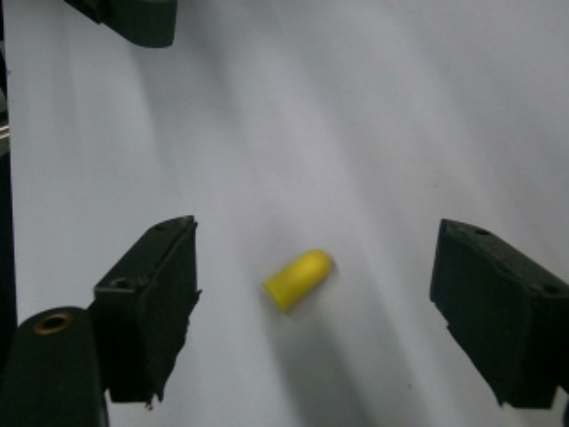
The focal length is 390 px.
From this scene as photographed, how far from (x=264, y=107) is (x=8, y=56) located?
0.157m

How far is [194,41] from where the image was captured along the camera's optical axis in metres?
0.199

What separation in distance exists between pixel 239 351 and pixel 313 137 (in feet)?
0.301

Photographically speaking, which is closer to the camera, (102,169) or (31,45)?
(102,169)

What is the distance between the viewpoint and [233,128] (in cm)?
17.4

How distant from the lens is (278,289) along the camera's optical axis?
13.3 cm

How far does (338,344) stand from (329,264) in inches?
1.09

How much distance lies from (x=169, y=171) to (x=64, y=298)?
67 millimetres

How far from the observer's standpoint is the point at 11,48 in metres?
0.215

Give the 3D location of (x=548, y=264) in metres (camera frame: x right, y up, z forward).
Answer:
(0.092, -0.018, 0.135)

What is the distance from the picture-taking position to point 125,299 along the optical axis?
0.065 m

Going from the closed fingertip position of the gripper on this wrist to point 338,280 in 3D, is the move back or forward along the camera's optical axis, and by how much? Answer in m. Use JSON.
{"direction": "forward", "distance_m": 0.030}

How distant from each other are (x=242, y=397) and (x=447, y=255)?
3.32 inches

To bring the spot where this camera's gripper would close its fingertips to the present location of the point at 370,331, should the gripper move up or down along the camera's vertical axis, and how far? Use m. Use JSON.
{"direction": "down", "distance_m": 0.032}

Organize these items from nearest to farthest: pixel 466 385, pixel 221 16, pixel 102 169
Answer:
1. pixel 466 385
2. pixel 102 169
3. pixel 221 16

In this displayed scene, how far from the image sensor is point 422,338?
0.131 meters

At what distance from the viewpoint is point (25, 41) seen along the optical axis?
0.216 meters

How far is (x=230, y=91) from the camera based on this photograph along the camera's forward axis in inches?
7.20

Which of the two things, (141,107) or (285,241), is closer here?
(285,241)

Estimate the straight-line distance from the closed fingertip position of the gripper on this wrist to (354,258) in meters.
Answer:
0.038

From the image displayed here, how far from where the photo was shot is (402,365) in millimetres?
129

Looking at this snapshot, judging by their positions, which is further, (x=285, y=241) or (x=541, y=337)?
(x=285, y=241)

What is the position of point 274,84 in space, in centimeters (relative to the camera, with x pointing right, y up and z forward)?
(-0.5, 6.1, 18.1)

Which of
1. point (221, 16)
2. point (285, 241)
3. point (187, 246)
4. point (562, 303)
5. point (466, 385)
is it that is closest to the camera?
point (562, 303)

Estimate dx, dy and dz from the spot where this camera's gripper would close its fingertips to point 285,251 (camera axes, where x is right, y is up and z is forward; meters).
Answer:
(-0.006, -0.006, 0.036)

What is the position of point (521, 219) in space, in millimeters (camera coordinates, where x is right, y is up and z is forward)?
(87, -2, 142)

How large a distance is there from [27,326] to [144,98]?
14.8 cm
